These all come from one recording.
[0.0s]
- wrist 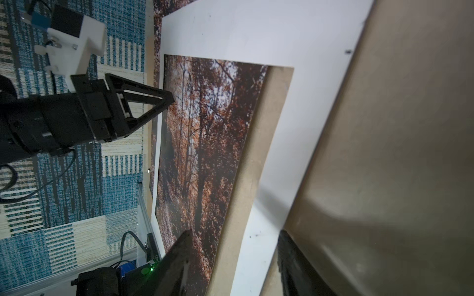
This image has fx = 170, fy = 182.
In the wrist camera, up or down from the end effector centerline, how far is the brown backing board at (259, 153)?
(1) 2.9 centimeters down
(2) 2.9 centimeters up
2
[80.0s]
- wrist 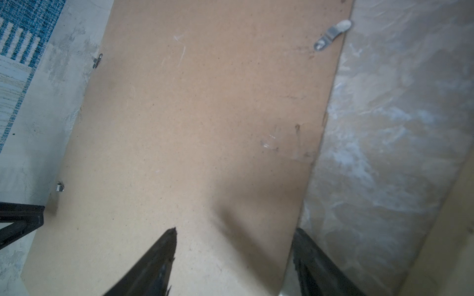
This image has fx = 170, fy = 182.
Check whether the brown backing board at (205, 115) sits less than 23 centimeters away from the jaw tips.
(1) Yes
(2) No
1
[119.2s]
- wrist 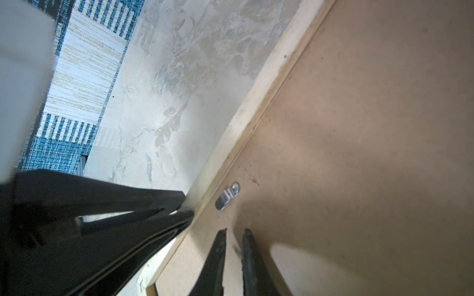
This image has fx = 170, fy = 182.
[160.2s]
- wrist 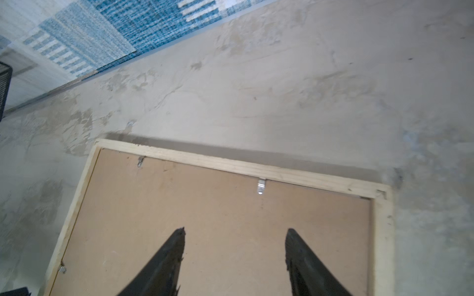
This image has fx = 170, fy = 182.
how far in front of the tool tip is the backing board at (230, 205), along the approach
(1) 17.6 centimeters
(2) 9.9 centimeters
2
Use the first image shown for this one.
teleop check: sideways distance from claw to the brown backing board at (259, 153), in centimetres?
1.9 centimeters right.
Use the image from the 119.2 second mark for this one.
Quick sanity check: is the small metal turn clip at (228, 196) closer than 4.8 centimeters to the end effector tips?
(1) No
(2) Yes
2
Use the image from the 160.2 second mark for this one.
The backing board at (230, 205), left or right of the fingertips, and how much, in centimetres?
0.2 centimeters left.
